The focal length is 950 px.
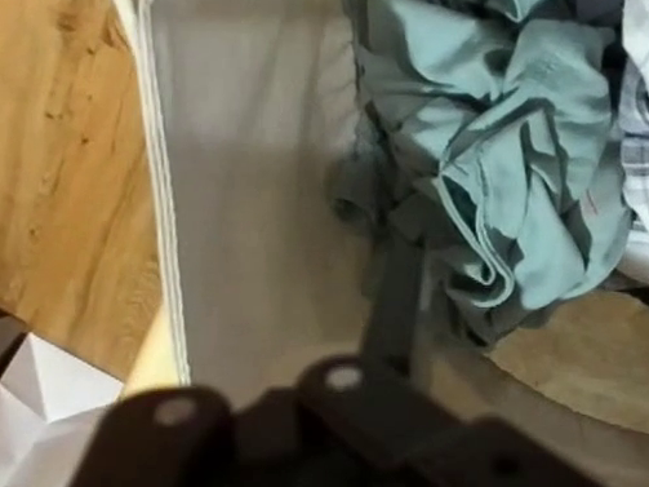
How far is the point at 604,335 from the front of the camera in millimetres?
597

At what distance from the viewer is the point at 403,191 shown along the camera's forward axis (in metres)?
0.51

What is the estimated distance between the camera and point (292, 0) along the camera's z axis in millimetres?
410

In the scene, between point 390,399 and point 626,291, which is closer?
point 390,399

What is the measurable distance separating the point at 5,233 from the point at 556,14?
4.809ft

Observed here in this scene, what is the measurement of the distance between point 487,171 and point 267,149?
0.09 m

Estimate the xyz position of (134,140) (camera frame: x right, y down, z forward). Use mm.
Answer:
(-273, -155, 1483)

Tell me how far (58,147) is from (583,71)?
127.3cm

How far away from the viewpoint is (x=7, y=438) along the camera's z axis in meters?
1.75

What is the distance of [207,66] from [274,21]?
0.214ft

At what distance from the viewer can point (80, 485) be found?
104mm

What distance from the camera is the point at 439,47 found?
1.346 feet

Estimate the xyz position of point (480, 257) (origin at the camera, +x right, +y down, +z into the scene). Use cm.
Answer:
(7.3, 0.7, 44.0)

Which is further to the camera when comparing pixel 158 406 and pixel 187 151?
pixel 187 151

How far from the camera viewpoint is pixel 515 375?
21.98 inches

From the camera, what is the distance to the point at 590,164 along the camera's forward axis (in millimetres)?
405

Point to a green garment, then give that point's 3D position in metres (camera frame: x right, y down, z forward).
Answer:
[520,114], at (0.082, -0.054, 0.391)

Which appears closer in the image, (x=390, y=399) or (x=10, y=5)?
(x=390, y=399)
